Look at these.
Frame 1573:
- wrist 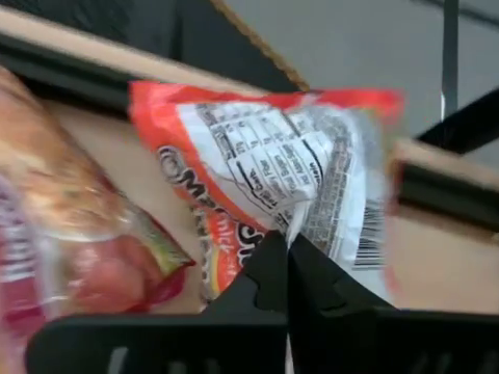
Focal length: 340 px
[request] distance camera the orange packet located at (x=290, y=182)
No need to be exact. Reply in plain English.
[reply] The distance between the lens and the orange packet located at (x=290, y=182) is 11 cm.
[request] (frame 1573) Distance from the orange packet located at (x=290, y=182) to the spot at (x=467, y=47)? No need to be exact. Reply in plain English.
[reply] A straight line from the spot at (x=467, y=47) to the orange packet located at (x=290, y=182) would be 196 cm long.
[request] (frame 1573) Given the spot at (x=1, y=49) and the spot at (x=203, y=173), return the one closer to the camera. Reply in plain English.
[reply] Comparing how far the spot at (x=1, y=49) and the spot at (x=203, y=173) are from the camera, the nearer is the spot at (x=203, y=173).
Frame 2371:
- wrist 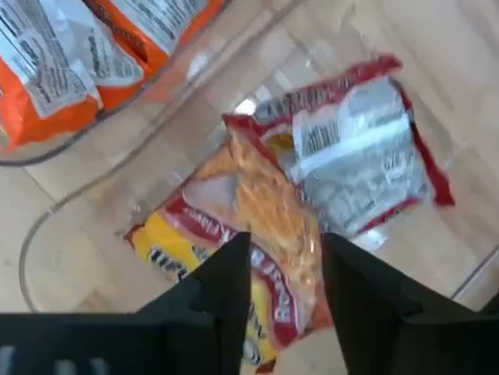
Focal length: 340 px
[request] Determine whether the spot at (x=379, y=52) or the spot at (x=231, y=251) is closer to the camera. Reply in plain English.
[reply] Measured from the camera, the closer of the spot at (x=379, y=52) and the spot at (x=231, y=251) is the spot at (x=231, y=251).
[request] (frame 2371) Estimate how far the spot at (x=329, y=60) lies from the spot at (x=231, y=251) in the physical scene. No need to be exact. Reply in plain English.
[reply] The 3D distance between the spot at (x=231, y=251) and the spot at (x=329, y=60) comes to 20 cm.
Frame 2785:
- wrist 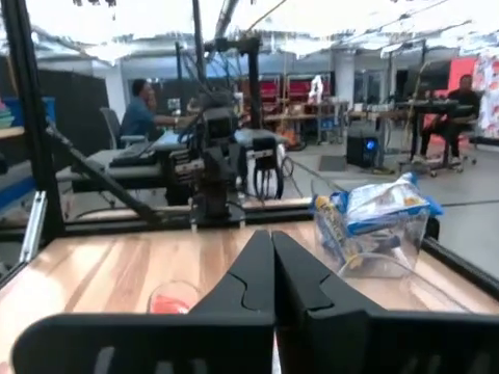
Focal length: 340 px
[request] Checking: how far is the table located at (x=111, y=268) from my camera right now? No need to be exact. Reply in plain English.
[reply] The table located at (x=111, y=268) appears at a camera distance of 59 cm.
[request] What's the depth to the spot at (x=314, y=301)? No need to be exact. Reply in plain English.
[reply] As far as I can tell, the spot at (x=314, y=301) is 6 cm from the camera.
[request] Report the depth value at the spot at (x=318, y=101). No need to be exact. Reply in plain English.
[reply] In camera coordinates, the spot at (x=318, y=101) has a depth of 546 cm.
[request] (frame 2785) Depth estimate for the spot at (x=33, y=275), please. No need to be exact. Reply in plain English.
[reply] The spot at (x=33, y=275) has a depth from the camera of 57 cm.
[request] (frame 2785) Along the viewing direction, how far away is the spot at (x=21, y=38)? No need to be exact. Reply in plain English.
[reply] The camera depth at the spot at (x=21, y=38) is 65 cm.
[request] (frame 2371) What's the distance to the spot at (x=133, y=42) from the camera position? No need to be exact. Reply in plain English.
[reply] The distance from the camera to the spot at (x=133, y=42) is 20 cm.
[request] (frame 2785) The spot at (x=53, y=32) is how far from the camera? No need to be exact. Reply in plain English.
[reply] The camera's distance to the spot at (x=53, y=32) comes out to 448 cm.
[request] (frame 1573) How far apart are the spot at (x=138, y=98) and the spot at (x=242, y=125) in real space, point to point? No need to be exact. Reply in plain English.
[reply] A string stretched from the spot at (x=138, y=98) to the spot at (x=242, y=125) would measure 4 cm.
